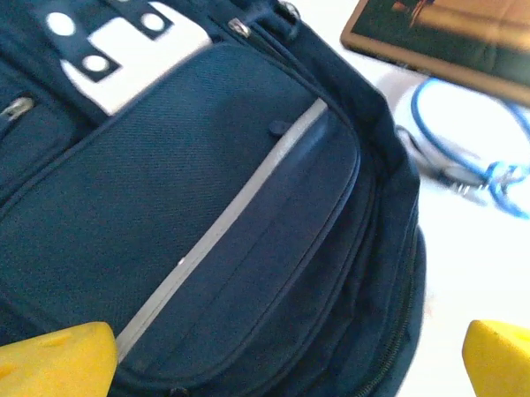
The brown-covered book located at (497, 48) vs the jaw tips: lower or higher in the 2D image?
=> Higher
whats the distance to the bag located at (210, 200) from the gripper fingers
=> About 136 mm
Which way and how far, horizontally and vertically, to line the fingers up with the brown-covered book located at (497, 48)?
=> 103 mm right, 71 mm up
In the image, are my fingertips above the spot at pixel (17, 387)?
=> Yes
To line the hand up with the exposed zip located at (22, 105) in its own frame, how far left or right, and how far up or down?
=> 167 mm left, 38 mm up
